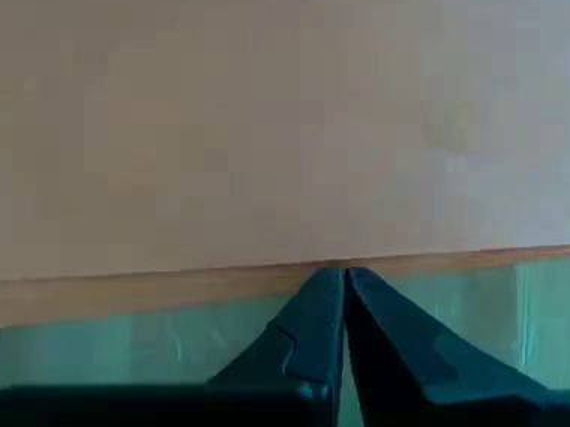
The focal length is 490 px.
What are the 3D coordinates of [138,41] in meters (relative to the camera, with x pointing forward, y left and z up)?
(0.117, 0.035, 0.042)

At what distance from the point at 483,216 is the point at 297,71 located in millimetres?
53

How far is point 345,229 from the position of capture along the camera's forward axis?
107mm

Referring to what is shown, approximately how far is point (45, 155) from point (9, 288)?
32 mm

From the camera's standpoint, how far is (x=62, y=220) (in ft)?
0.370

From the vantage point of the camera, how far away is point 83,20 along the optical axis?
11.9 cm

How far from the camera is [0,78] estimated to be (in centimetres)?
11.9

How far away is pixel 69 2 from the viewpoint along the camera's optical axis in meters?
0.120

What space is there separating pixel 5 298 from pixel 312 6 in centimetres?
9.8

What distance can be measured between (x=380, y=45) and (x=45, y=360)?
0.104m

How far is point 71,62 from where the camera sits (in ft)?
0.387

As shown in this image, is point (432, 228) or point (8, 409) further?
point (432, 228)

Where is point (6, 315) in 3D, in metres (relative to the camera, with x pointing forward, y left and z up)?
(0.112, 0.063, -0.023)

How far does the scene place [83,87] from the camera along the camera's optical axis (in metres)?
0.117

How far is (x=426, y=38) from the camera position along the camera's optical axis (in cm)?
11.1

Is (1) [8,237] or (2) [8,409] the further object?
(1) [8,237]

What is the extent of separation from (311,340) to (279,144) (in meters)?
0.054

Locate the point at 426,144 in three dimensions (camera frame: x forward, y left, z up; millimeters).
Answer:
(108, -32, 16)

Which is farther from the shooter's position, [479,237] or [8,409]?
[479,237]

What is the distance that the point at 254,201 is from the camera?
0.110 metres

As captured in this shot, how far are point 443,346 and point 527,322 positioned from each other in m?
0.043
